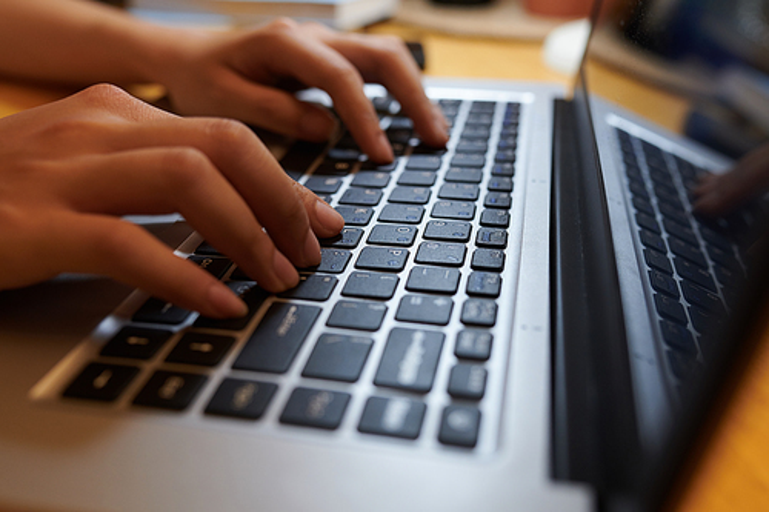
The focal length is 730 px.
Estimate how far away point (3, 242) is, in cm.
20.6
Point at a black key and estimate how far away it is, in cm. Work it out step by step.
Pixel: (277, 339)
Endpoints: (246, 369), (308, 306)
Span in the image = √((308 − 246)² + (369 − 306)²) = 88 px
Real span ≈ 2.4 cm
Depth = focal length × real span ÷ span in the image = 730 × 2.4 ÷ 88 = 19.9 cm
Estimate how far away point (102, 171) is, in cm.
20.8
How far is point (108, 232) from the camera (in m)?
0.199
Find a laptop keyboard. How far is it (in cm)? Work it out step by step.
Pixel: (356, 303)
Endpoints: (63, 395), (512, 214)
Span in the image = √((512 − 63)² + (395 − 214)²) = 484 px
Real span ≈ 13.5 cm
Depth = focal length × real span ÷ span in the image = 730 × 13.5 ÷ 484 = 20.4 cm
